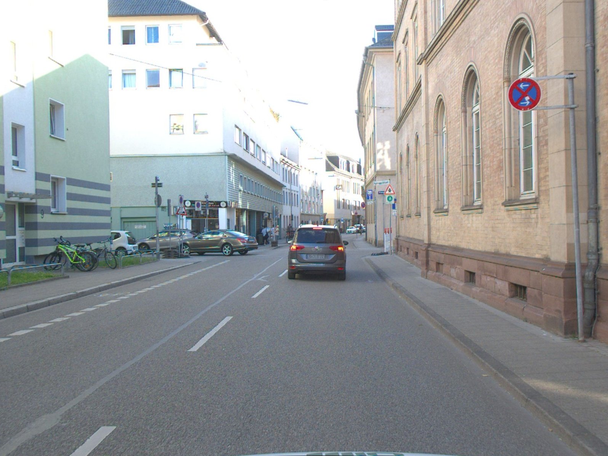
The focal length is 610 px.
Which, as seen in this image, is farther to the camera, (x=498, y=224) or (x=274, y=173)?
(x=274, y=173)

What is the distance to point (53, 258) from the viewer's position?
22224 millimetres

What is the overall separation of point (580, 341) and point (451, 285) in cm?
668

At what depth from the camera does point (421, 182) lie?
2128 centimetres

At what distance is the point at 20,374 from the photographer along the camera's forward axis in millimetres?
6653

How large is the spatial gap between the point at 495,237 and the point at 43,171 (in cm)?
1712

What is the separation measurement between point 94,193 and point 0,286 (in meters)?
12.0

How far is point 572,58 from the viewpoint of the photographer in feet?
26.2

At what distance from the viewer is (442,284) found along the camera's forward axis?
14.8 m

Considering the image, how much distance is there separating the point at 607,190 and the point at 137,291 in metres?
11.9

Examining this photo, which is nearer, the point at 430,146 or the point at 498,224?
the point at 498,224

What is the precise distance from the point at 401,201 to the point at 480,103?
52.7ft

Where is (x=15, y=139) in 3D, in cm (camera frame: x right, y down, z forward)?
(-972, -283, 2096)

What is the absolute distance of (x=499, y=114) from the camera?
36.1 feet

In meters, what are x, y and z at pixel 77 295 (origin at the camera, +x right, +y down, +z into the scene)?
(-5.60, 1.58, 15.37)

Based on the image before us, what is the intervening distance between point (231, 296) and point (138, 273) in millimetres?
9399

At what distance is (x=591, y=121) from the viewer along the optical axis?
25.9ft

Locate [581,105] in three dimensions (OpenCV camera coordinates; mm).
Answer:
(3649, -1543, 7960)

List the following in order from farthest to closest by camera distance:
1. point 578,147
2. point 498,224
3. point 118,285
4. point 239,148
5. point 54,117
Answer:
point 239,148, point 54,117, point 118,285, point 498,224, point 578,147

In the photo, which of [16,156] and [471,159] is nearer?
[471,159]

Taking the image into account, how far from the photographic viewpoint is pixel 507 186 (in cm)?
1061

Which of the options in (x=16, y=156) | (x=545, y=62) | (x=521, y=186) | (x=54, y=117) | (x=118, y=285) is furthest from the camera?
(x=54, y=117)

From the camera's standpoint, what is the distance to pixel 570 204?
7893mm
